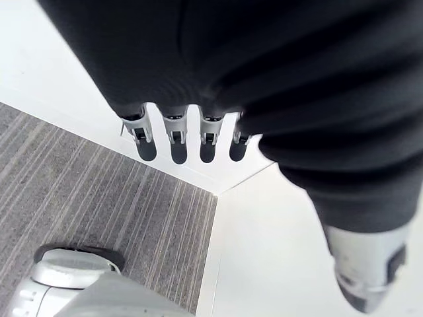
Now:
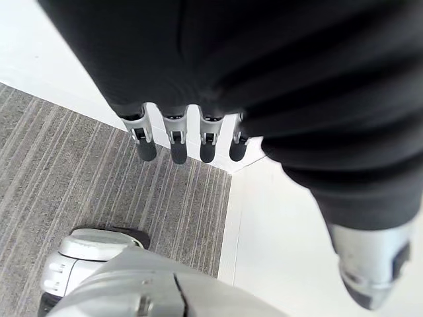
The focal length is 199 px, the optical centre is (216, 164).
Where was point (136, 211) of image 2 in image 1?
[112, 231]
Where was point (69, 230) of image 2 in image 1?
[37, 248]
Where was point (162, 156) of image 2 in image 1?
[147, 175]
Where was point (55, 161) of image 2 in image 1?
[33, 175]
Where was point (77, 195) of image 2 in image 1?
[51, 210]
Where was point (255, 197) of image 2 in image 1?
[238, 219]
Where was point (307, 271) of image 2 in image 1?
[285, 298]
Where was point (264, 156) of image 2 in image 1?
[248, 177]
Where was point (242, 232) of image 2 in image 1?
[224, 256]
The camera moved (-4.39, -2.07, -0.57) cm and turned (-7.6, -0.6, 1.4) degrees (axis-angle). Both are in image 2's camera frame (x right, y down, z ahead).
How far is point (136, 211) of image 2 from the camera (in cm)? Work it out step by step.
Match in image 1: (112, 231)
Lens distortion: small
With the camera's turn undone = (112, 231) rotated by (7.6, 0.6, -1.4) degrees = (120, 205)
Disparity in x = 120 − 136 = -16 px
Pixels from centre = 120 − 216 = -96 px
Depth = (focal length × move right − pixels from centre × move ahead) ÷ disparity = (199 × (-4.39) − (-96) × (-0.57)) ÷ (-16) = (-873.61 − 54.72) ÷ (-16) = -928.33 ÷ (-16) = 58.0 cm
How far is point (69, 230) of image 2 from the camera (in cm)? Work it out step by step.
Match in image 1: (37, 248)
Lens distortion: small
With the camera's turn undone = (37, 248) rotated by (7.6, 0.6, -1.4) degrees = (50, 222)
Disparity in x = 50 − 69 = -19 px
Pixels from centre = 50 − 216 = -166 px
Depth = (focal length × move right − pixels from centre × move ahead) ÷ disparity = (199 × (-4.39) − (-166) × (-0.57)) ÷ (-19) = (-873.61 − 94.62) ÷ (-19) = -968.23 ÷ (-19) = 51.0 cm
